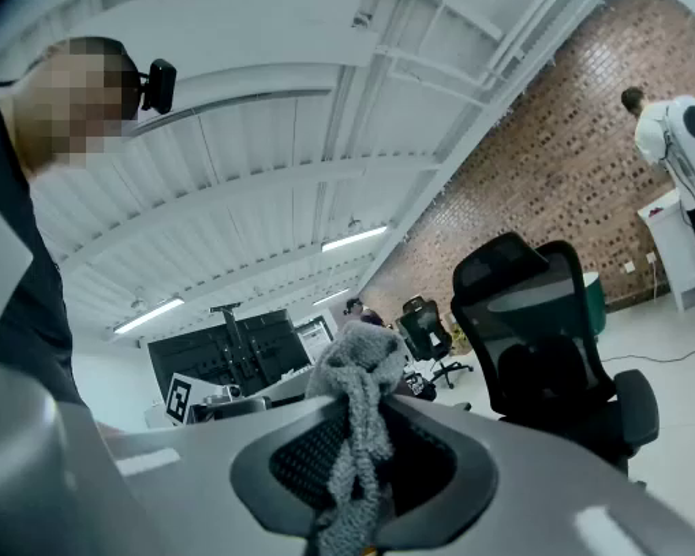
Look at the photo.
If I'm looking through this camera, how far away is the chair at x=555, y=346?
1. 3.0 feet 2. 1.5 feet
2.
I'd like to know which is nearer the camera: the cloth at x=354, y=392 or the spot at pixel x=366, y=124.
1. the spot at pixel x=366, y=124 2. the cloth at x=354, y=392
2.
which is deeper the spot at pixel x=283, y=261 or the spot at pixel x=302, y=170
1. the spot at pixel x=302, y=170 2. the spot at pixel x=283, y=261
2.
Estimate the true distance between the chair at x=555, y=346 and the cloth at x=354, y=392.
1. 1.4 feet 2. 2.5 feet 3. 0.7 feet
2.
Which is the more distant of the spot at pixel x=380, y=135 and the spot at pixel x=441, y=226?
1. the spot at pixel x=441, y=226 2. the spot at pixel x=380, y=135
1.
How far from the camera would you say the spot at pixel x=474, y=306 is?
1. 3.6 feet 2. 2.4 feet 3. 5.4 feet
2.
What's the camera's distance to the spot at pixel x=481, y=115?
1. 21.7 feet 2. 5.9 feet 3. 14.1 feet 4. 9.1 feet
2.
Work out how far the spot at pixel x=474, y=306 is from the spot at pixel x=380, y=135.
1. 10.0 feet 2. 7.1 feet
2.
